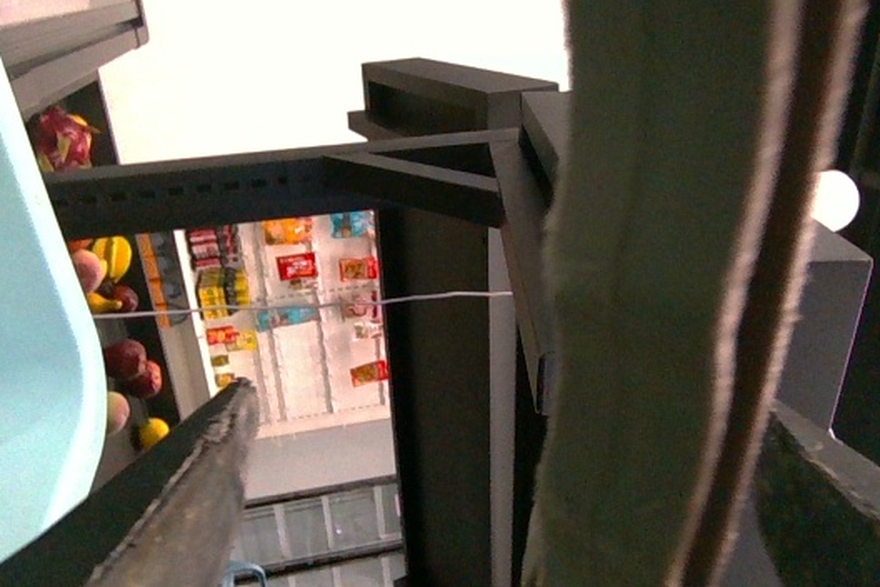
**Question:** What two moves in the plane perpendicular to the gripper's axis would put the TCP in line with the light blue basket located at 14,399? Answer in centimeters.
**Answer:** It's 15.1 cm to the left and 8.2 cm down.

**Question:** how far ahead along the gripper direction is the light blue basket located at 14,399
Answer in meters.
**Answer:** Something like 0.094 m.

